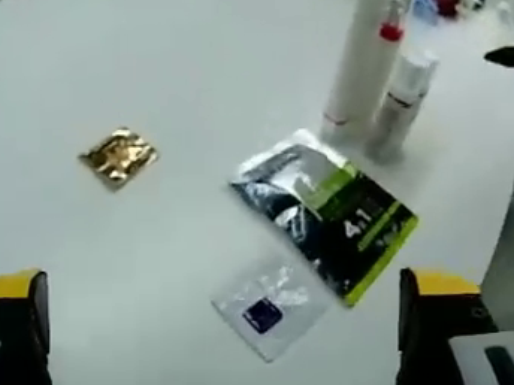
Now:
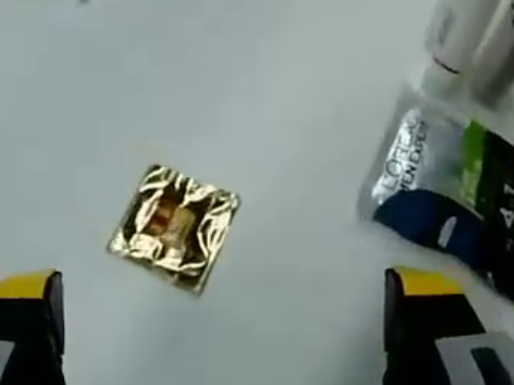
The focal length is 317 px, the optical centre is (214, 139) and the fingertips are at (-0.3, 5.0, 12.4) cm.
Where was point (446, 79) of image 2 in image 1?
[330, 128]
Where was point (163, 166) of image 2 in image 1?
[128, 128]
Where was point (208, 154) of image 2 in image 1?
[160, 127]
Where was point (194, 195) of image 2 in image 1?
[137, 146]
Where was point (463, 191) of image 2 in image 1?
[312, 198]
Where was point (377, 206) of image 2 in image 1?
[238, 183]
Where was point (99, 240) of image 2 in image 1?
[73, 152]
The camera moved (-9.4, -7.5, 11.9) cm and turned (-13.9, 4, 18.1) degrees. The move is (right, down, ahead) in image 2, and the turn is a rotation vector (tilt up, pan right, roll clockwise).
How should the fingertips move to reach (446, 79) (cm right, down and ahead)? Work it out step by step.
Match in image 1: (330, 128)
Lens distortion: too large to triangulate
Depth by eye ~ 18.7 cm
Right of the camera ~ 17.3 cm
Down from the camera ~ -4.5 cm
From the fingertips = (right, down, depth) - fingertips = (17.3, -4.5, 18.7) - (-0.3, 5.0, 12.4) = (17.6, -9.5, 6.3) cm
Would closing now pinch that exact spot? no
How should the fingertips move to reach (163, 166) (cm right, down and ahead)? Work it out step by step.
Match in image 1: (128, 128)
Lens distortion: small
Corrected for the turn = (128, 128) rotated by (13.9, -4, -18.1) degrees = (90, 82)
Disparity in y = 82 - 166 = -84 px
Pixels from centre = 82 - 139 = -57 px
Depth = (focal length * move down - pixels from centre * move ahead) / disparity = (317 * (-7.5) - (-57) * 11.9) / (-84) = (-2377.5 - (-678.3)) / (-84) = -1699.2 / (-84) = 20.2 cm
Right of the camera = (x - centre x) * depth / focal length = (163 - 214) * 20.2 / 317 = -3.2 cm
Down from the camera = (y - centre y) * depth / focal length = (166 - 139) * 20.2 / 317 = 1.7 cm
From the fingertips = (right, down, depth) - fingertips = (-3.2, 1.7, 20.2) - (-0.3, 5.0, 12.4) = (-2.9, -3.3, 7.8) cm
Would closing now pinch that exact spot? no
